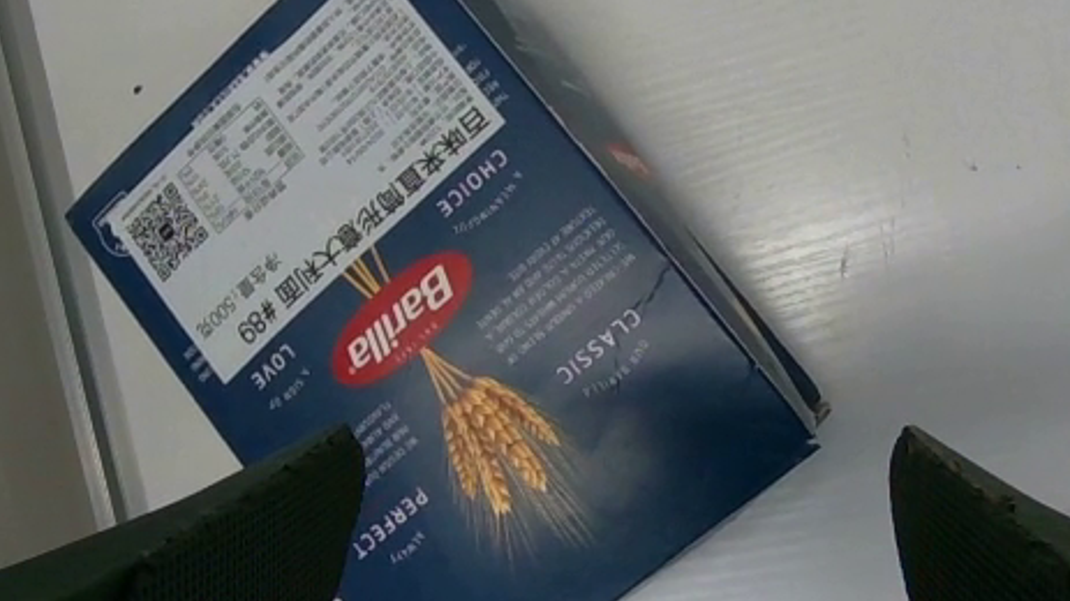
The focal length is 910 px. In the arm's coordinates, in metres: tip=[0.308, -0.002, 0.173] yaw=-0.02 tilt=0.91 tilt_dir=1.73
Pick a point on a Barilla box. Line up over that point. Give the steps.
Barilla box: pixel (387, 229)
Going straight down, the gripper lands at: (708, 404)
Offset right in the image: about -0.090 m
Offset up in the image: about 0.045 m
Image right, in the arm's axes = (cos(yaw), sin(yaw)) = (cos(-0.02), sin(-0.02)) = (1.000, -0.020)
Image up, in the arm's axes = (-sin(yaw), cos(yaw)) = (0.020, 1.000)
Move = offset right * image right + offset up * image up = -0.090 * (1.000, -0.020) + 0.045 * (0.020, 1.000) = (-0.089, 0.047) m
Goal = tip + move = (0.308, -0.002) + (-0.089, 0.047) = (0.219, 0.045) m
Distance to move = sqrt((-0.089)^2 + 0.047^2) = 0.101 m
Lined up before the move (within 0.02 m)? 0.101 >= 0.02, so no
